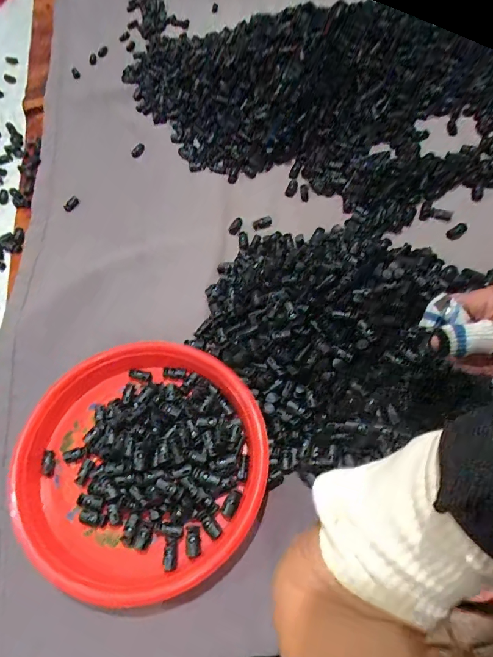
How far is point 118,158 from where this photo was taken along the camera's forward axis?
2.253 ft

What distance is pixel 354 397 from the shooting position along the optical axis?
1.344ft

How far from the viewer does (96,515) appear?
35.2 centimetres

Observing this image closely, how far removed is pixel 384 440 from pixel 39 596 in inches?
14.67

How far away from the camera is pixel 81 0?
1.014 meters

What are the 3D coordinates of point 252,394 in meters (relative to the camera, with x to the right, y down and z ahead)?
(0.006, 0.073, 0.406)

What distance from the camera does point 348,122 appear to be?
2.226 feet

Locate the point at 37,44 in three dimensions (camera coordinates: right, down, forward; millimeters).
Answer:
(-461, -614, 887)

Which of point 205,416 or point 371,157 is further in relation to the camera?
point 371,157

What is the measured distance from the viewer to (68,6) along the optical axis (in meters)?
1.031

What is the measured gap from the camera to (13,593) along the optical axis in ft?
1.081

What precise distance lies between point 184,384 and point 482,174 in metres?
0.527

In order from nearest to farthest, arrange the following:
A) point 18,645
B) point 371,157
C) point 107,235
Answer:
point 18,645
point 107,235
point 371,157

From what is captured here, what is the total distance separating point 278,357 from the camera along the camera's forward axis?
0.423 meters

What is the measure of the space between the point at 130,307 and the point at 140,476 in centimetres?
24.3

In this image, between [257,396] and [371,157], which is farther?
[371,157]

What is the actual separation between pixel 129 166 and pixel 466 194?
520 mm

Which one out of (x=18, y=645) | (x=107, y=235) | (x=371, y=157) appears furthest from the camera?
(x=371, y=157)

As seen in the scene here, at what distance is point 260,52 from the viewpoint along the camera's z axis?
0.655m

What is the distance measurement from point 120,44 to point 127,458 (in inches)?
35.45

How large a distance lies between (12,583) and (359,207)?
2.021 ft

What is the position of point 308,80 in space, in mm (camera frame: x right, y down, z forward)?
(92, -376, 655)

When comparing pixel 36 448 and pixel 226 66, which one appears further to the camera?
pixel 226 66
